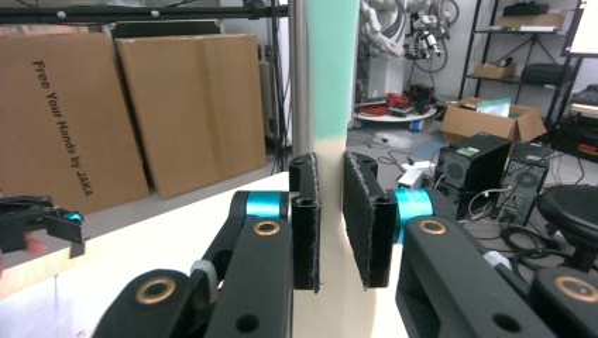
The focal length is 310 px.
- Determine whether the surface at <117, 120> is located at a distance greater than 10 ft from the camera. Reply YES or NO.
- NO
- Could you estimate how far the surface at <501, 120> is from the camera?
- Around 7.2 ft.
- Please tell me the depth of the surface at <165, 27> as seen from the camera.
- Close to 5.8 ft.
